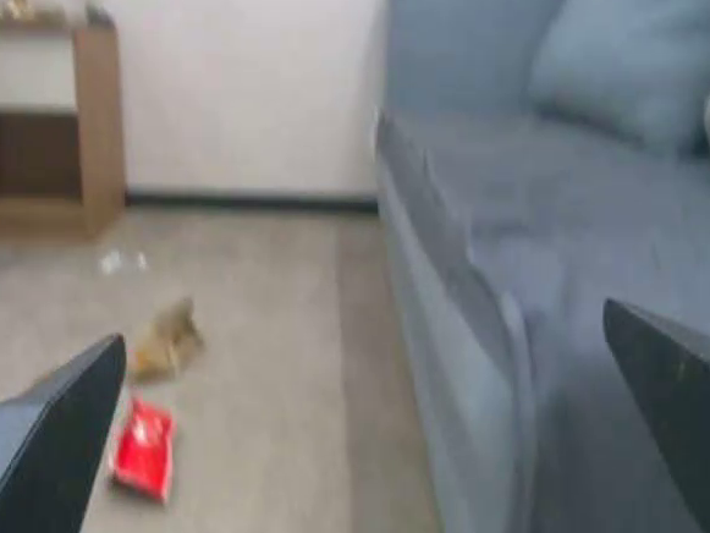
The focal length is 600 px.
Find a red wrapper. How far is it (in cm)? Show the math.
Pixel: (142, 467)
Edges: (119, 442), (171, 456)
Size in the image = √((171 − 119)² + (456 − 442)²) = 54 px
Real size ≈ 7.2 cm
Depth = focal length × real size ÷ size in the image = 600 × 7.2 ÷ 54 = 80.0 cm
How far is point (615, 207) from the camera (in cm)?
70.5
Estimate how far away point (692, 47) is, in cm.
106.4
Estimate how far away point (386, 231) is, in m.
1.245
